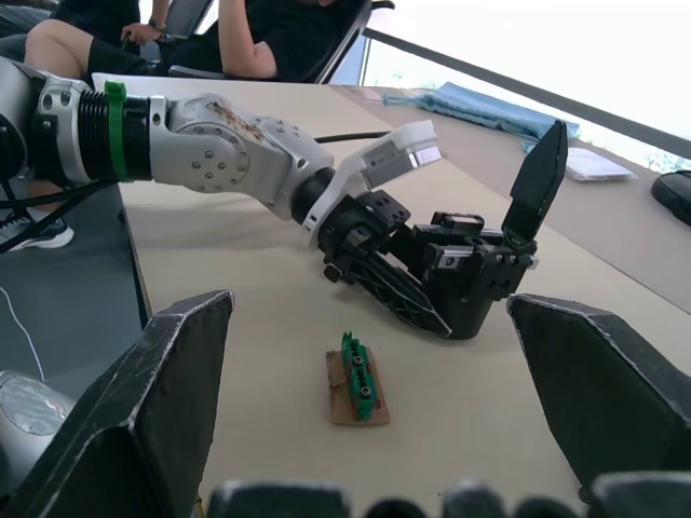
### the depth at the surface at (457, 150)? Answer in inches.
24 inches.

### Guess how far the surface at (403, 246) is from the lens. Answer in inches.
11 inches.

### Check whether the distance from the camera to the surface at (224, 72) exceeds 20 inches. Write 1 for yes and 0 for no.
1

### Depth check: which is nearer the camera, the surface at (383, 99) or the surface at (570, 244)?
The surface at (570, 244).

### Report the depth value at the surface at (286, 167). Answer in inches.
12 inches.

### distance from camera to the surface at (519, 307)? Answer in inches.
4 inches.

